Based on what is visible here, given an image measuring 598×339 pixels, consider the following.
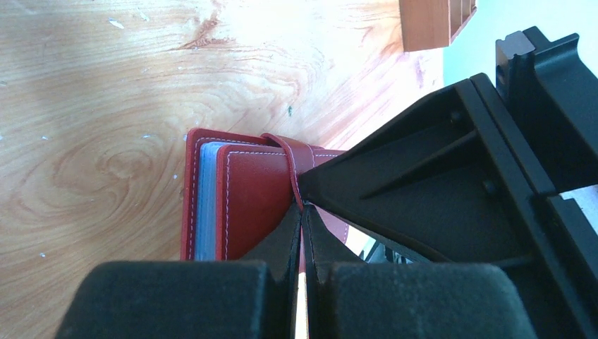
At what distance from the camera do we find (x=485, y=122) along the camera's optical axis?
0.10 meters

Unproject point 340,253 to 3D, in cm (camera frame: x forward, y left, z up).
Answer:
(8.8, -1.0, -2.4)

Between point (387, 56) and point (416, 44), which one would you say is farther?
point (416, 44)

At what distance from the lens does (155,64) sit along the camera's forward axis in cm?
11.3

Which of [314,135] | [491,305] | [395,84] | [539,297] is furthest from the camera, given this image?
[395,84]

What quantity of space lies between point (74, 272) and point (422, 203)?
0.12 m

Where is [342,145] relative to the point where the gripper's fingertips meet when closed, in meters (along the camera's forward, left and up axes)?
(0.093, -0.031, 0.040)

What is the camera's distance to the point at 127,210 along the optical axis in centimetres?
10.8

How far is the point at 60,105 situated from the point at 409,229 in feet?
0.39

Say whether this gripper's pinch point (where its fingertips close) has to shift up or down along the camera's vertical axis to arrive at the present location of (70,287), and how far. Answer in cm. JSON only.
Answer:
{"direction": "down", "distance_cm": 1.8}

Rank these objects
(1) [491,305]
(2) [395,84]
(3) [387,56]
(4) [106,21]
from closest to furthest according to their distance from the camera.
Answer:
(1) [491,305]
(4) [106,21]
(3) [387,56]
(2) [395,84]

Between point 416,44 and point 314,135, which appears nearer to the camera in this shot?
point 314,135

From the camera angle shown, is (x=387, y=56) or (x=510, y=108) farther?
(x=387, y=56)

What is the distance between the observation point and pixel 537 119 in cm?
9.8

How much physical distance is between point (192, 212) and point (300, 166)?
0.185 ft

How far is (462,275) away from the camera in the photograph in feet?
0.11

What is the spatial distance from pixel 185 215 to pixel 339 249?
0.06 meters

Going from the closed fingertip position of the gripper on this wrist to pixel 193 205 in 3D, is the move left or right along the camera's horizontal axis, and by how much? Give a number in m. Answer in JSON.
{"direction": "left", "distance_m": 0.042}

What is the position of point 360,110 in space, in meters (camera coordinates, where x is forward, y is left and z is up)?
(0.265, -0.049, 0.054)

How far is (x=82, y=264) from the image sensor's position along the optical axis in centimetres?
9.8

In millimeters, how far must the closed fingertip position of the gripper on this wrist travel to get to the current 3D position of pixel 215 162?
53

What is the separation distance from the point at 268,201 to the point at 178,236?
40mm

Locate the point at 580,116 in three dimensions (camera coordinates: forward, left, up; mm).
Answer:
(80, -74, 15)

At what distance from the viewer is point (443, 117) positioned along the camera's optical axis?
0.387 feet

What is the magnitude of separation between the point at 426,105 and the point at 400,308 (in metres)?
0.10

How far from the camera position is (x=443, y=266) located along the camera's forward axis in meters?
0.04

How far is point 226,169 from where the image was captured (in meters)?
0.12
